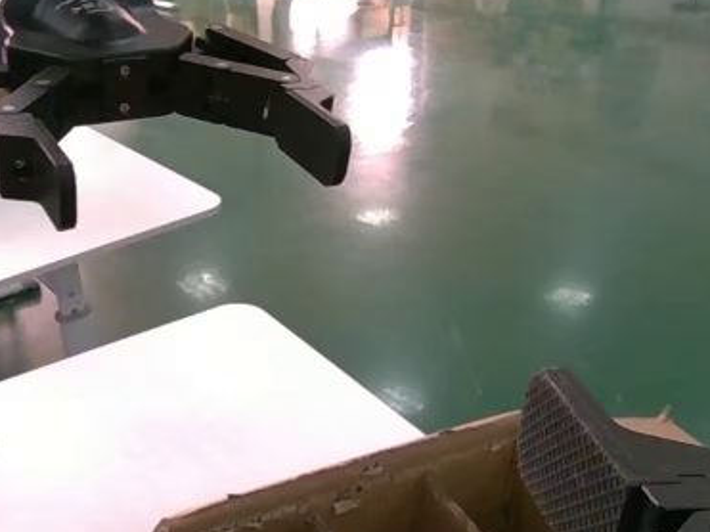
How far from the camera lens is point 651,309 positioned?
258.5cm

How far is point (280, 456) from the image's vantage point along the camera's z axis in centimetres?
96.4

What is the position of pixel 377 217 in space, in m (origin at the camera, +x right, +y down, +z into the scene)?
(0.065, -0.167, 3.056)

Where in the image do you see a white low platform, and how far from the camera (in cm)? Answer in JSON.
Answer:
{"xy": [148, 435], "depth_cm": 98.1}

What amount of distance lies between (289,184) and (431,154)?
0.626 metres

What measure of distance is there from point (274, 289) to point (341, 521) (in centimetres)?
210.0

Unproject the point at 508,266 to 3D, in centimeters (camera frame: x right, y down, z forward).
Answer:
(46.3, 1.0, 277.8)

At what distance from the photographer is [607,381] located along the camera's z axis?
2.280 m

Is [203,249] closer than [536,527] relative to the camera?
No

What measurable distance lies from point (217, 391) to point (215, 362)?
2.62 inches

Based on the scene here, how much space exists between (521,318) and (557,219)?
2.195 feet

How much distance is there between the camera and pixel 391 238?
2.909 meters

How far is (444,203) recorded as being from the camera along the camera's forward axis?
3.150 m

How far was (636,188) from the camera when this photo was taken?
3.311 meters

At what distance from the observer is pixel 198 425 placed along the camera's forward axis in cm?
100.7

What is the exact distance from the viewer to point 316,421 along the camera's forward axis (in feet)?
3.375

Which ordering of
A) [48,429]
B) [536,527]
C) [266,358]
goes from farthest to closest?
[266,358], [48,429], [536,527]

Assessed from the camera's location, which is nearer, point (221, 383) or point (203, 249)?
point (221, 383)
